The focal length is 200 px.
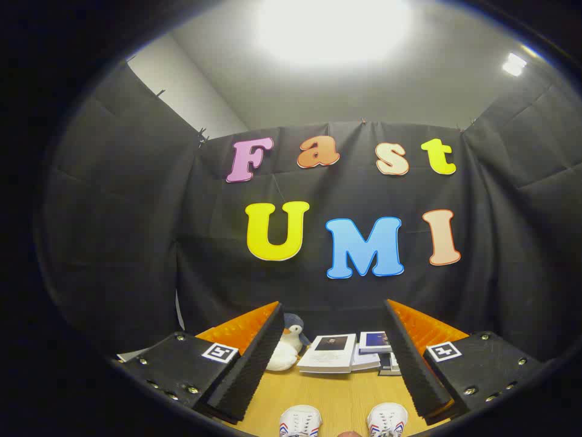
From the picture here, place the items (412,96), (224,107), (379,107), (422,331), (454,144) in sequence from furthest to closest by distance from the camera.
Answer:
1. (224,107)
2. (379,107)
3. (412,96)
4. (454,144)
5. (422,331)

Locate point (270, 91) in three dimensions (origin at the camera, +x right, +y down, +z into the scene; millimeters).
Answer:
(-407, -2013, 2239)

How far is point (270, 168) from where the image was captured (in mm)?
1112

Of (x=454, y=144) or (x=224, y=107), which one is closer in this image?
(x=454, y=144)

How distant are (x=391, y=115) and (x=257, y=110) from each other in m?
1.988

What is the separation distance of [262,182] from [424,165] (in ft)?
2.960

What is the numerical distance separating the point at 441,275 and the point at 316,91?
2724 mm

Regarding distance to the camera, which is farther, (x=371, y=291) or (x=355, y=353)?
(x=371, y=291)

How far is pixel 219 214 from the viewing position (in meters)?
1.093

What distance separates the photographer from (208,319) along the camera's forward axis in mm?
916

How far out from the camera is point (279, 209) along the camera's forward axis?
3.281 feet

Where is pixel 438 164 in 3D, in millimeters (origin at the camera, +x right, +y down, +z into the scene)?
(792, -361, 842)

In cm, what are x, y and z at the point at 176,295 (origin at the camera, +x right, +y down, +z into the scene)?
(-75.2, 52.2, 100.7)

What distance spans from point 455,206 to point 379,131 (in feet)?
2.224

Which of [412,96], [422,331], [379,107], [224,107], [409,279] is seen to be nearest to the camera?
[422,331]

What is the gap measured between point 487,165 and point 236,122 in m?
3.191

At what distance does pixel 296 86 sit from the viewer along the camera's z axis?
6.904 feet

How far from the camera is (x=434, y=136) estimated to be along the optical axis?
90.8 centimetres

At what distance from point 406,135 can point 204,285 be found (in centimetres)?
154.6

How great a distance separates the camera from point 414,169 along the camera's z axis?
87.4 centimetres

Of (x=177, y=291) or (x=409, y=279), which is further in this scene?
(x=177, y=291)

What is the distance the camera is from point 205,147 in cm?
136.3

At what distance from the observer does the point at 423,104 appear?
1811 mm
